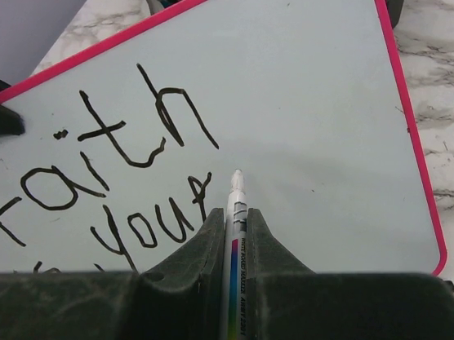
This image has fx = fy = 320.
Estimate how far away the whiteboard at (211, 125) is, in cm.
21.8
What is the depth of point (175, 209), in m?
0.23
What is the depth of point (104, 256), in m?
0.24
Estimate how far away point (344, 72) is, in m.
0.21
